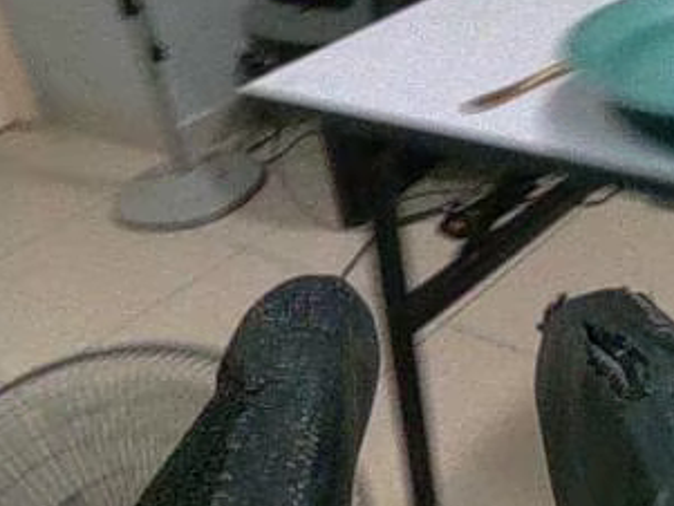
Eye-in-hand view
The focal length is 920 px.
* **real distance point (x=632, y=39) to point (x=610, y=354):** 0.492 metres
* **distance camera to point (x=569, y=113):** 0.508 metres
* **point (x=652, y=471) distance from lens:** 0.065 metres
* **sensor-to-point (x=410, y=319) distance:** 0.762 metres
